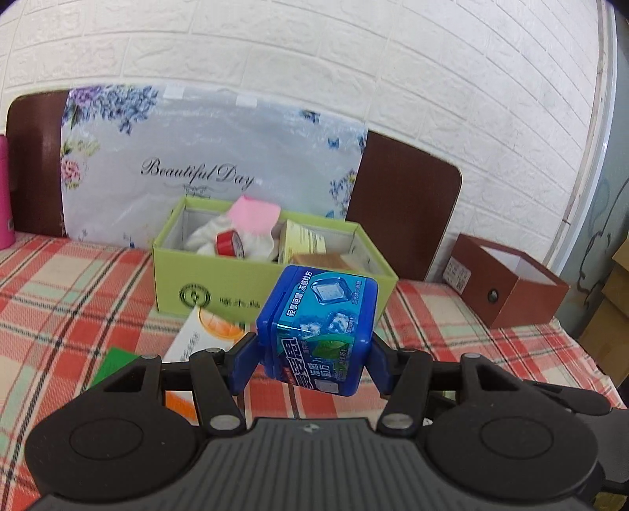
Input: The brown box at (x=501, y=282) stays put; to reach it, must the blue gum container at (x=315, y=320) move farther from the camera or closer to it?
(A) farther (B) closer
Output: A
Input: quick one: does the brown box at (x=501, y=282) move right or left to get to the green shoebox?
(A) right (B) left
Output: B
Input: Choose farther or closer: relative to the camera, which way must the green shoebox move to reach the blue gum container at (x=315, y=320)?
(A) farther (B) closer
Output: B
